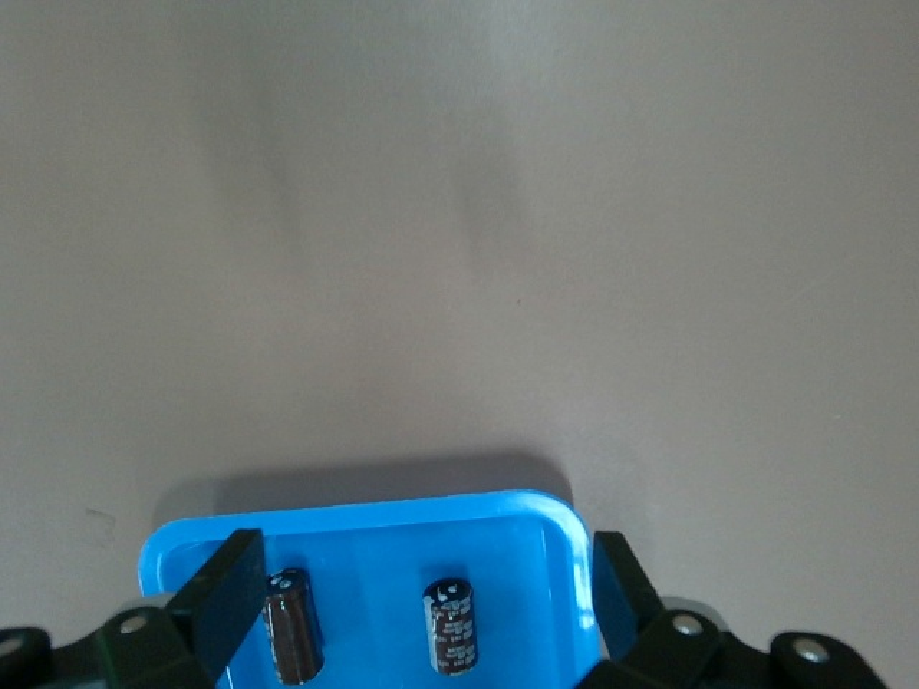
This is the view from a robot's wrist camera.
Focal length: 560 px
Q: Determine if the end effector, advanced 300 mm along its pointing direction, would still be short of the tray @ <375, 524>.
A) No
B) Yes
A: A
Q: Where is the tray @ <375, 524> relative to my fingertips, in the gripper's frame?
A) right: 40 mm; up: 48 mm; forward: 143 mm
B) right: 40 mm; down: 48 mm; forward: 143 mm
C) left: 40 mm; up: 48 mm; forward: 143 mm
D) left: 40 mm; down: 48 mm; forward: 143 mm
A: D
